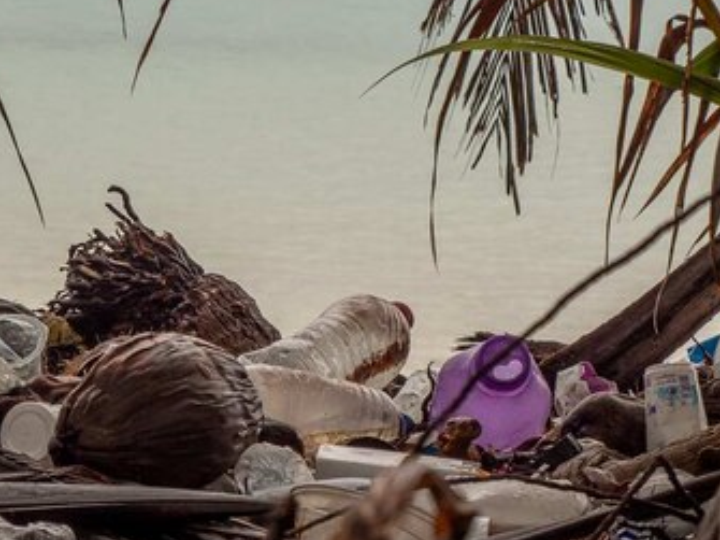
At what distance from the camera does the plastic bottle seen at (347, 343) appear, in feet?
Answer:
Its depth is about 10.7ft.
